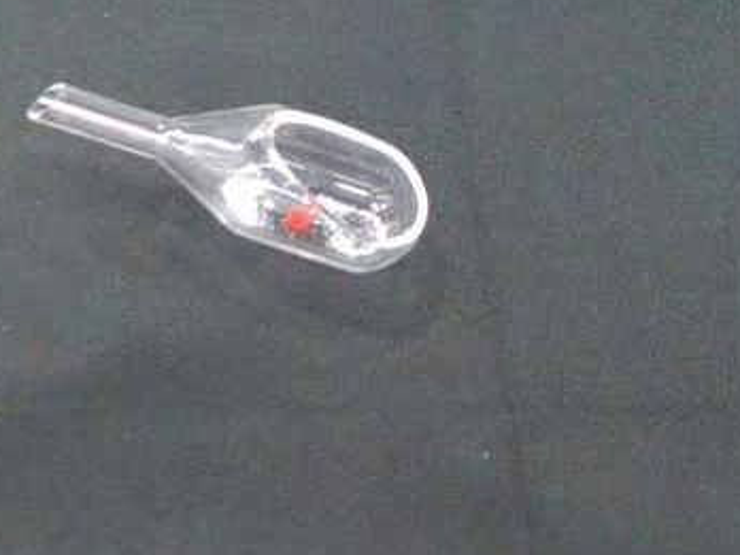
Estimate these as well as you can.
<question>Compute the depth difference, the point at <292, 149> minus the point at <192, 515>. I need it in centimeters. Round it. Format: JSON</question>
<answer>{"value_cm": 5}</answer>
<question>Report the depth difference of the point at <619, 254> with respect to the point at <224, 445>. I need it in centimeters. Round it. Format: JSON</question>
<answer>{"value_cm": 5}</answer>
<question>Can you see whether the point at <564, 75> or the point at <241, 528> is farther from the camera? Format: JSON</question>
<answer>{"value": "point at <564, 75>"}</answer>
